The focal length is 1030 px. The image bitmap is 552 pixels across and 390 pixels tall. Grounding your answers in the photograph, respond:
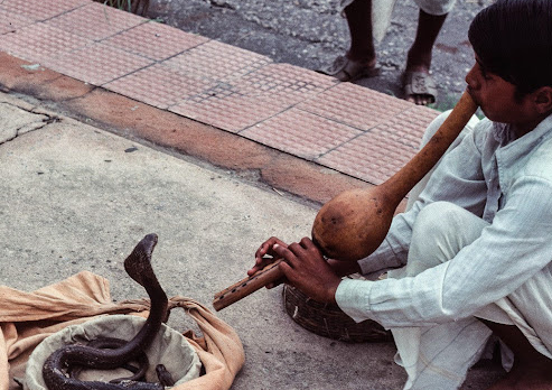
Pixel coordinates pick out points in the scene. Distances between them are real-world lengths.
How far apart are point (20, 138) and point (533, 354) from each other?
1885mm

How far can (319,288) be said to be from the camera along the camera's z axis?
2.30 meters

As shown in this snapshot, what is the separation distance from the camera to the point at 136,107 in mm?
3738

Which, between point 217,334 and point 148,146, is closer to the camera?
point 217,334

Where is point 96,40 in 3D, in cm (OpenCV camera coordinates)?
(-72, -62, 422)

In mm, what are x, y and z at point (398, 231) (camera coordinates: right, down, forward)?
(305, 91, 2565)

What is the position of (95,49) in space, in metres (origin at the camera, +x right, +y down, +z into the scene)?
(-0.71, -0.57, 4.15)

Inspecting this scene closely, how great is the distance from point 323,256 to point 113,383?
0.55 metres

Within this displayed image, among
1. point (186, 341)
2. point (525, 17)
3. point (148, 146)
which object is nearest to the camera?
point (525, 17)

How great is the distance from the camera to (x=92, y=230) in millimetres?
2999

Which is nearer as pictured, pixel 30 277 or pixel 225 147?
pixel 30 277

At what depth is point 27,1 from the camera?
4.52 m

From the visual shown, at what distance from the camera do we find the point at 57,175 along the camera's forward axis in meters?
3.26

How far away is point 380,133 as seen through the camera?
144 inches

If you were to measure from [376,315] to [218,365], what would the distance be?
15.5 inches

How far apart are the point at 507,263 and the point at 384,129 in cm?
161

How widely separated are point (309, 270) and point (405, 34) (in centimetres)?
276

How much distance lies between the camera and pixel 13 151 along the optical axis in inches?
133

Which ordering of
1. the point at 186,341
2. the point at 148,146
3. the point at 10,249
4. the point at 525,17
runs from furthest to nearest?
1. the point at 148,146
2. the point at 10,249
3. the point at 186,341
4. the point at 525,17

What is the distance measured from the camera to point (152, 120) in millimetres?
3649

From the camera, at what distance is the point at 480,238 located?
217 cm

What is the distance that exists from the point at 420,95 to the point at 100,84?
1258 mm
